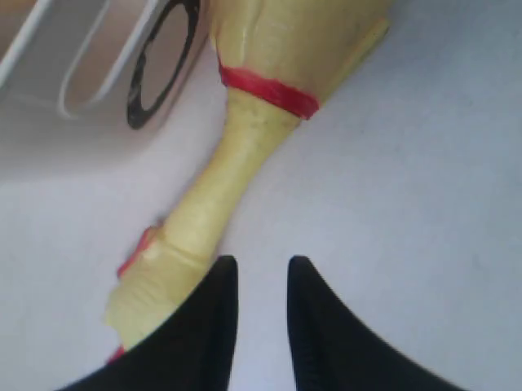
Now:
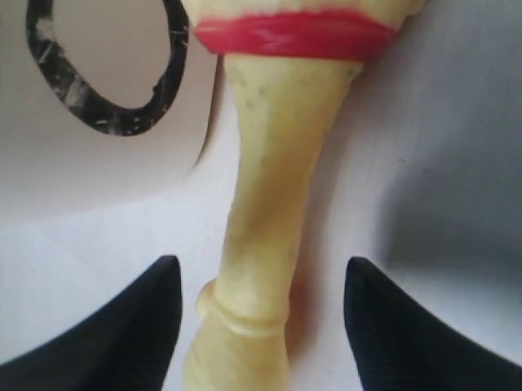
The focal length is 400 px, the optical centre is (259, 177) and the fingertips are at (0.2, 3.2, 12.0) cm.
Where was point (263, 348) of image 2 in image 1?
[199, 275]
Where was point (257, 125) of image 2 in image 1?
[254, 138]
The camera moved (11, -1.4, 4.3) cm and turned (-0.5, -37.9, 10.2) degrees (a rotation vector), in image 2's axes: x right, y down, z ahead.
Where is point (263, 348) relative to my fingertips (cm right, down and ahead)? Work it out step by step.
Match in image 1: (199, 275)
Lens distortion: small
Without the rotation = (199, 275) rotated by (0.5, 37.9, -10.2) degrees = (505, 269)
Parallax in x = 505 - 263 = 242 px
Pixels from centre = 505 - 259 = 246 px
Depth = (focal length * move right - pixels from centre * move ahead) / parallax = (400 * 11 - 246 * 4.3) / 242 = (4400 - 1057.8) / 242 = 3342.2 / 242 = 13.8 cm
Right of the camera = (x - centre x) * depth / focal length = (263 - 259) * 13.8 / 400 = 0.1 cm
Down from the camera = (y - centre y) * depth / focal length = (348 - 177) * 13.8 / 400 = 5.9 cm
From the fingertips = (right, down, depth) - fingertips = (0.1, 5.9, 13.8) - (0.2, 3.2, 12.0) = (-0.1, 2.7, 1.8) cm
Between the fingers? no
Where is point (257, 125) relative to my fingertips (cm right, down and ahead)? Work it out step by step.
Match in image 1: (254, 138)
Lens distortion: small
Without the rotation = (254, 138) rotated by (0.5, 37.9, -10.2) degrees = (550, 98)
Parallax in x = 550 - 257 = 293 px
Pixels from centre = 550 - 259 = 291 px
Depth = (focal length * move right - pixels from centre * move ahead) / parallax = (400 * 11 - 291 * 4.3) / 293 = (4400 - 1251.3) / 293 = 3148.7 / 293 = 10.7 cm
Right of the camera = (x - centre x) * depth / focal length = (257 - 259) * 10.7 / 400 = -0.1 cm
Down from the camera = (y - centre y) * depth / focal length = (125 - 177) * 10.7 / 400 = -1.4 cm
From the fingertips = (right, down, depth) - fingertips = (-0.1, -1.4, 10.7) - (0.2, 3.2, 12.0) = (-0.3, -4.6, -1.3) cm
Between the fingers? no
